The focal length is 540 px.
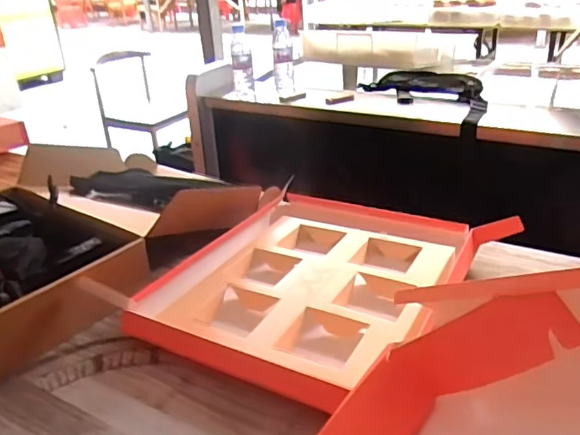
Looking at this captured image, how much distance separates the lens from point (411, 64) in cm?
157.3

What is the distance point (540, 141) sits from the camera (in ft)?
3.77

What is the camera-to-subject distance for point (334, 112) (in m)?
1.35

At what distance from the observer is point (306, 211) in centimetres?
101.2

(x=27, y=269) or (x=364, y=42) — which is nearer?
(x=27, y=269)

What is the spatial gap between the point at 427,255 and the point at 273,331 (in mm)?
277

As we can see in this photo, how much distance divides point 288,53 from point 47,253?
0.89m

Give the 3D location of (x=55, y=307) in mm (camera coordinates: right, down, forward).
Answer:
(-291, 111, 668)

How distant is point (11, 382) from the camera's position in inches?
25.07

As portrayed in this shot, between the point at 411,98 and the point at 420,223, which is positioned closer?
the point at 420,223

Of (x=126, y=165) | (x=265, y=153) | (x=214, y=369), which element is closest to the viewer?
(x=214, y=369)

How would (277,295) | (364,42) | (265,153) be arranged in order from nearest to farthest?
(277,295) → (364,42) → (265,153)

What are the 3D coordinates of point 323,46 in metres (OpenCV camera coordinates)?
(0.104, -0.539, 1.699)

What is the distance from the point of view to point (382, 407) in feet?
1.46

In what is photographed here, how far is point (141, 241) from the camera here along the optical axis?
77.3 centimetres

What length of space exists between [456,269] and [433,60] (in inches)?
42.24

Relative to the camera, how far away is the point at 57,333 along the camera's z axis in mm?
681

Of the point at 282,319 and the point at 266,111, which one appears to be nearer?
the point at 282,319

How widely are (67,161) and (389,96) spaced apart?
81.8 centimetres

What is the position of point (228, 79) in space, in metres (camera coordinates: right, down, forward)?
(-0.170, -0.384, 1.503)

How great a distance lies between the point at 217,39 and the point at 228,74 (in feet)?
4.05

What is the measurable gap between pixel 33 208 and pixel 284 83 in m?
0.80

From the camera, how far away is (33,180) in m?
0.96
